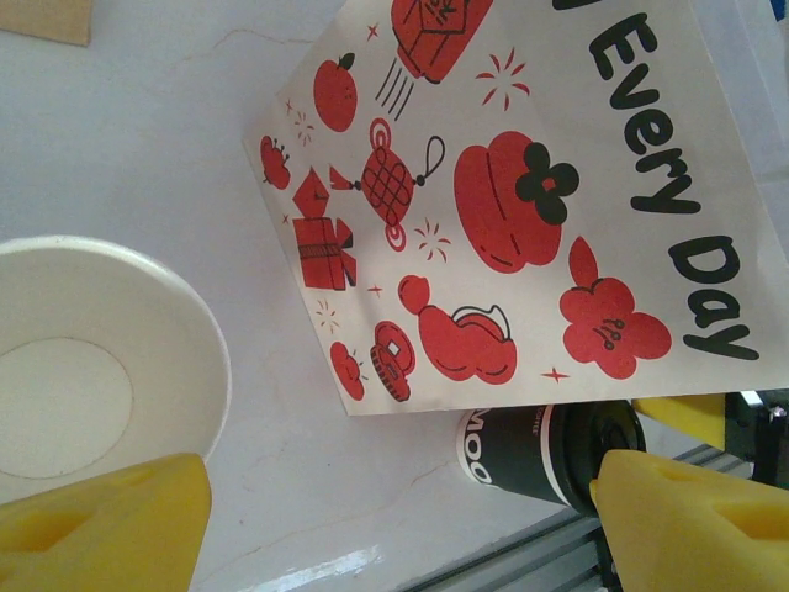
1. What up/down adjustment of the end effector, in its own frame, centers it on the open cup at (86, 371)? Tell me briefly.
Go 6.7 centimeters down.
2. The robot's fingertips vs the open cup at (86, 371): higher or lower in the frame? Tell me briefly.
In the frame, the robot's fingertips appear lower than the open cup at (86, 371).
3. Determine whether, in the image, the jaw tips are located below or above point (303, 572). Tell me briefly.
The jaw tips appear above point (303, 572) in the image.
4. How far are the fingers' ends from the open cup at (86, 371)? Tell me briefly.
That's about 21.5 centimeters.
